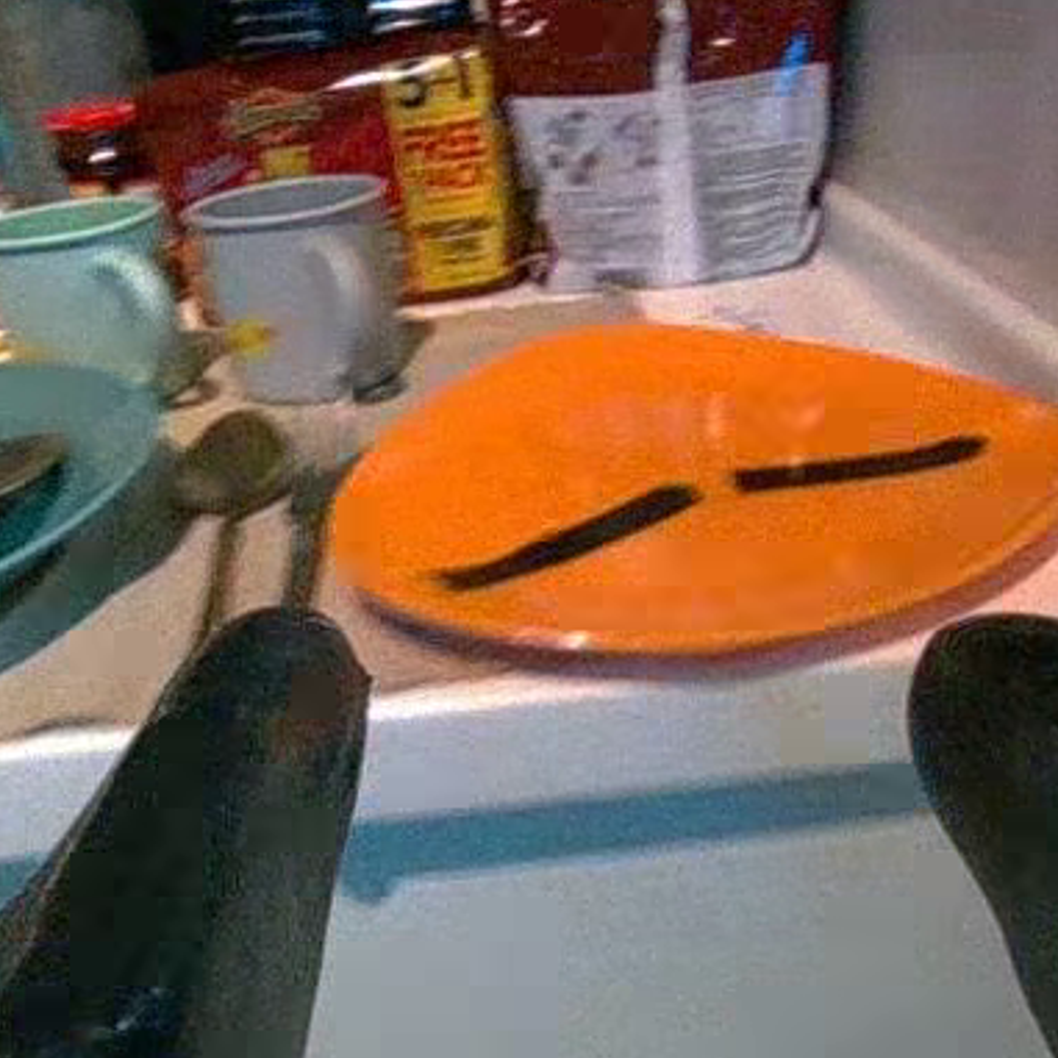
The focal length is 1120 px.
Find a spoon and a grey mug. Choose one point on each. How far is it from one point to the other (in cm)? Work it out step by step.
Spoon: pixel (226, 465), depth: about 38.9 cm
Grey mug: pixel (301, 267), depth: about 42.9 cm
Gap in the image plane: about 8.1 cm
Depth gap = 42.9 - 38.9 = 4.0 cm
Distance = sqrt(gap in the image plane^2 + depth gap^2) = sqrt(8.1^2 + 4.0^2) = 9.0 cm
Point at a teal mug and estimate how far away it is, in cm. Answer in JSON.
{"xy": [87, 279], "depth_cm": 43.6}
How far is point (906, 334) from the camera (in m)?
0.45
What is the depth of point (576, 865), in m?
0.31
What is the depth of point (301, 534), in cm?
35.2
